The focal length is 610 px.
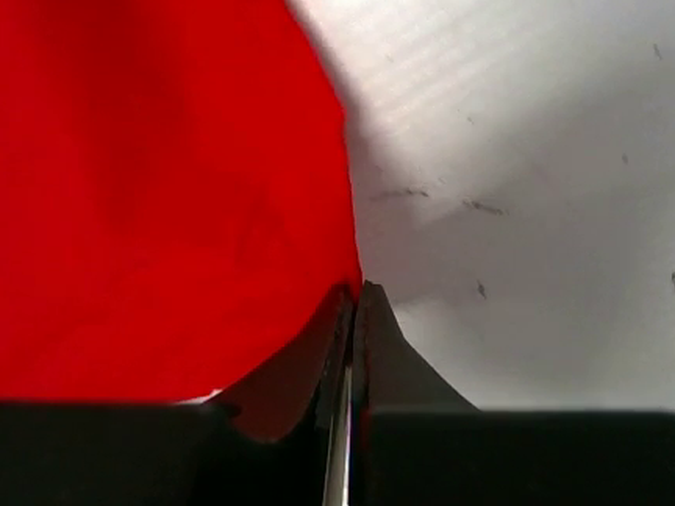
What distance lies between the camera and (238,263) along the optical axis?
17.5 centimetres

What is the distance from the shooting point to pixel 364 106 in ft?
0.492

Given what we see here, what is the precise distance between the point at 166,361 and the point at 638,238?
14.4cm

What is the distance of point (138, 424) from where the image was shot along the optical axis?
0.034 m

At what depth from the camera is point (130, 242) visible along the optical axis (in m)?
0.178

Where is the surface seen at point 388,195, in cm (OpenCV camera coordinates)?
(1.4, -1.5, 16.1)

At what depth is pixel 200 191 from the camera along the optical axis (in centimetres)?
16.5

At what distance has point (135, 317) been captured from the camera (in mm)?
192

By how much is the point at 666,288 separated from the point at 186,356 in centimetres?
14.2

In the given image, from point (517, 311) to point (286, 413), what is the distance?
0.112 m

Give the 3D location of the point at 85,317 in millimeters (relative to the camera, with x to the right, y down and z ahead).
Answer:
(-78, 20, 196)

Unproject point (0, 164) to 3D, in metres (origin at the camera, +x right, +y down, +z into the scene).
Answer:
(-0.092, -0.024, 0.174)

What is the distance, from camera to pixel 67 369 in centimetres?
20.7

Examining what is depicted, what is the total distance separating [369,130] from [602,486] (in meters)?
0.130

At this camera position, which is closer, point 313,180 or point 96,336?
point 313,180

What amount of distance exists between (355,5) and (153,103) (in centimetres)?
5.6

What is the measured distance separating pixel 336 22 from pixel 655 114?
0.077 m

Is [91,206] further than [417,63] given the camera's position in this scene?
Yes

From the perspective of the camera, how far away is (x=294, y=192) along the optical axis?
16.1 centimetres

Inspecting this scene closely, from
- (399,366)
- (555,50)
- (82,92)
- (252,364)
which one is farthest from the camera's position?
(252,364)

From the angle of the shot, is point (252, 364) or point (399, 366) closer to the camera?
point (399, 366)

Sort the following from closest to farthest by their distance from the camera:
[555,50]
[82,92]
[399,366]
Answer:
[399,366], [555,50], [82,92]

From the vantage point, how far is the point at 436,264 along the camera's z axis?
0.553ft
